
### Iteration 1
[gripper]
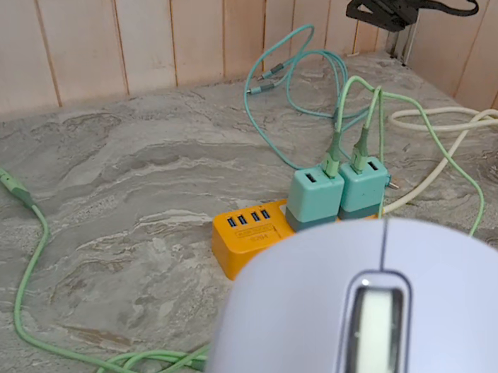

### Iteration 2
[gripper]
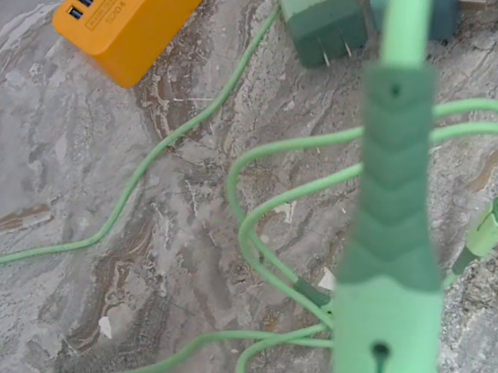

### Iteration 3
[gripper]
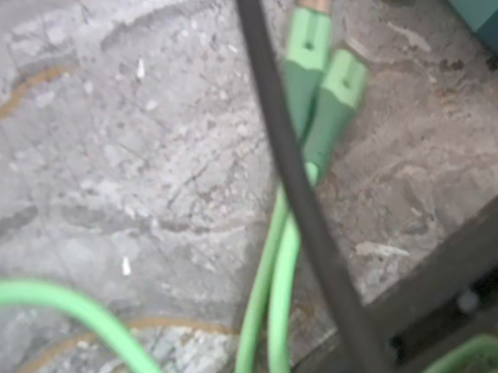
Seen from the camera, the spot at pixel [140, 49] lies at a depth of 10.9 centimeters.
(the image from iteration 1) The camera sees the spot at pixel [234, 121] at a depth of 58.7 centimeters.
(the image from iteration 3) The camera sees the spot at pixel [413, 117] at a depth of 11.7 centimeters.
